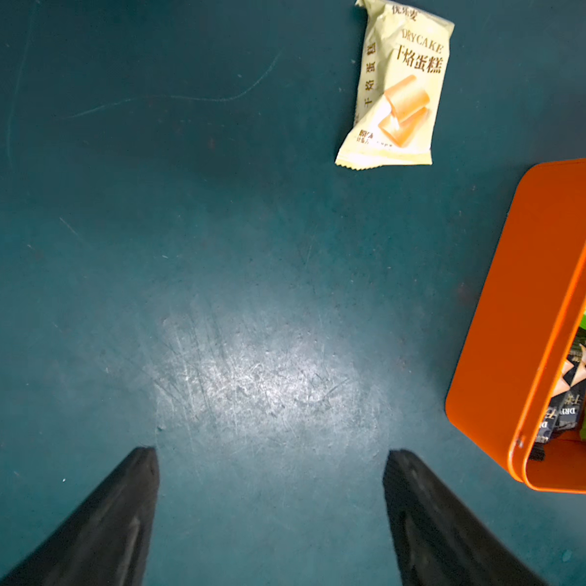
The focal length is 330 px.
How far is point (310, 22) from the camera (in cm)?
16.6
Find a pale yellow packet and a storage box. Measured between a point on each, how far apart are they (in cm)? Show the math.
Pale yellow packet: at (406, 47), depth ≈ 16.1 cm
Storage box: at (572, 196), depth ≈ 17.7 cm
Difference in the image plane ≈ 11.6 cm
Depth difference = 17.7 - 16.1 = 1.6 cm
Straight-line distance = √(difference in the image plane² + depth difference²) = √(11.6² + 1.6²) = 11.7 cm
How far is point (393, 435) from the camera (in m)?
0.233
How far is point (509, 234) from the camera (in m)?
0.208
